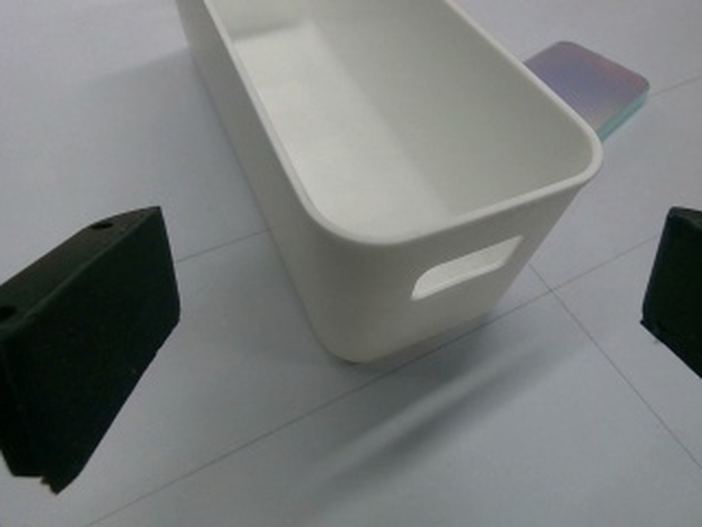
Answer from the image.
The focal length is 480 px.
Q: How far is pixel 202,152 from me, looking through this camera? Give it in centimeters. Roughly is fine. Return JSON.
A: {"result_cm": 27}
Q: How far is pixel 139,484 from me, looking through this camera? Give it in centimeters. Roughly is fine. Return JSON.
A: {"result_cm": 17}
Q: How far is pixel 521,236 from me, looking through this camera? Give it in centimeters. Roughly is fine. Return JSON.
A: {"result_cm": 15}
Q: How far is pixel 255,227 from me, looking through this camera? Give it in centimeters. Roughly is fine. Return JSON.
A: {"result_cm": 24}
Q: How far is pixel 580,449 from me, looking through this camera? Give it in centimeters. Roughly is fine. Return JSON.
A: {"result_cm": 18}
